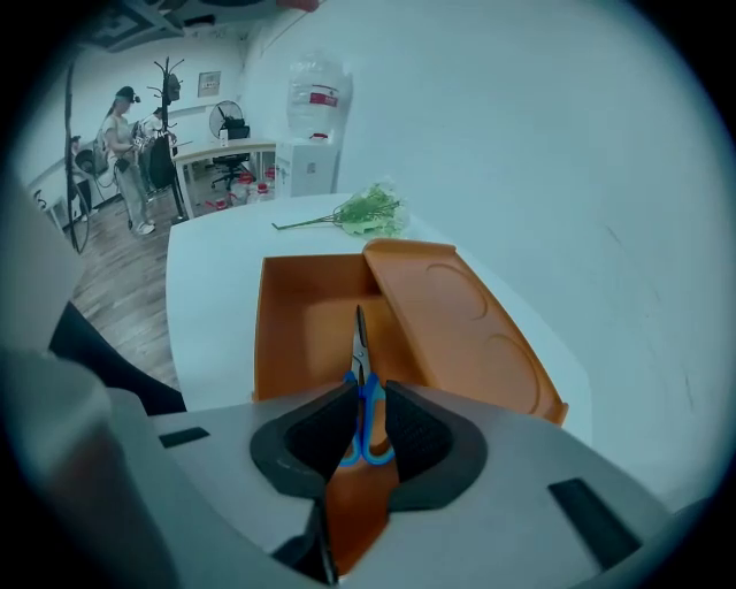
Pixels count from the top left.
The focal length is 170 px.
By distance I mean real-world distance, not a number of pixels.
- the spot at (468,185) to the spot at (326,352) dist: 63 cm.
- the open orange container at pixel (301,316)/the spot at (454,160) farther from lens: The spot at (454,160).
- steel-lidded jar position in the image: Not in view.
